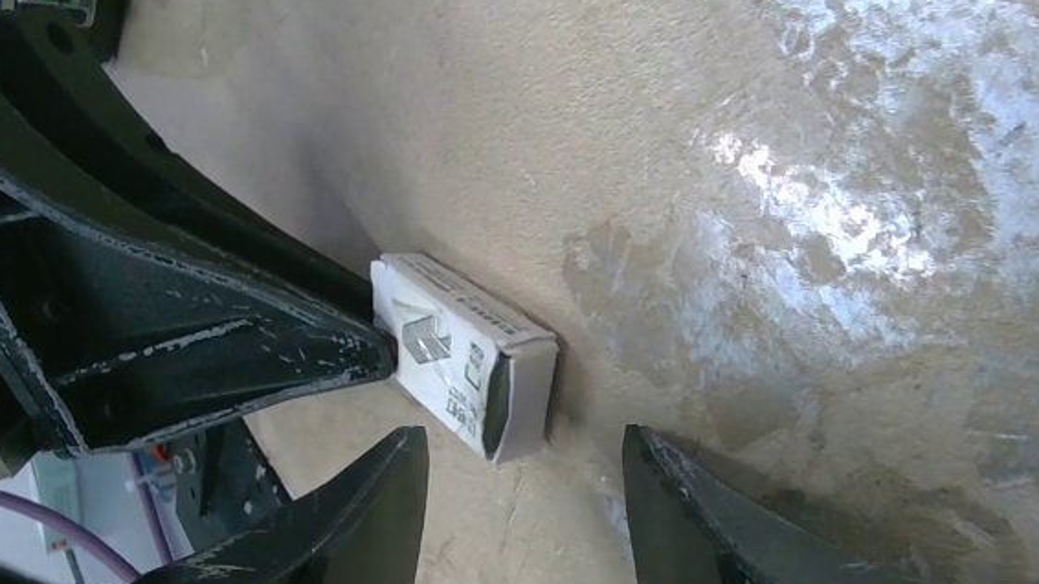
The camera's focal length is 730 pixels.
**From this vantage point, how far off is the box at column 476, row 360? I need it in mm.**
161 millimetres

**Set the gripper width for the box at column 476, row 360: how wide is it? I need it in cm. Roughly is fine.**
3 centimetres

